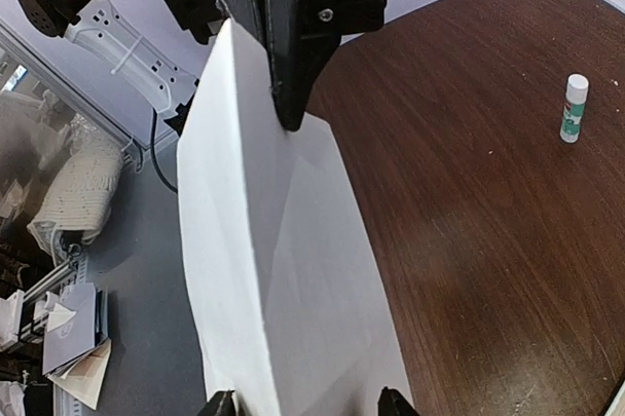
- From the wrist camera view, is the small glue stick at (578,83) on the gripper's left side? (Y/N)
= N
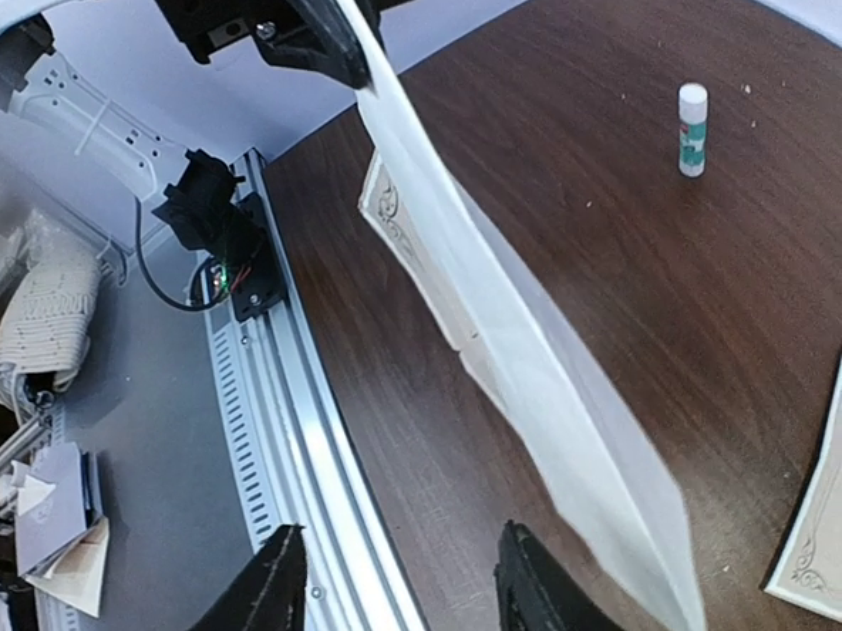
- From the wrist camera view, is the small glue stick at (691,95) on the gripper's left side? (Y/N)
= N
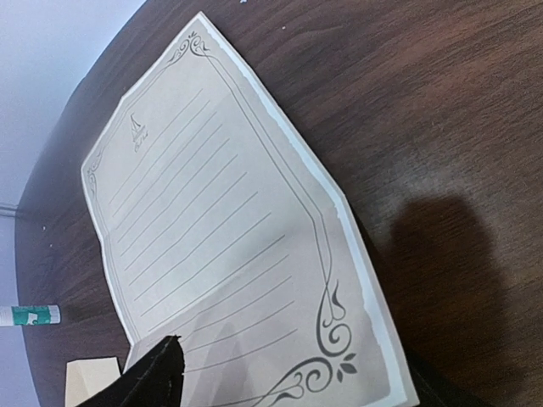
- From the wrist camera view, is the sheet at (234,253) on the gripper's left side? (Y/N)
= Y
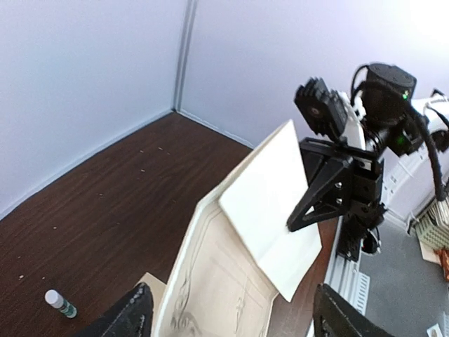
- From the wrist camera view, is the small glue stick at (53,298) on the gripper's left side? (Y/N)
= Y
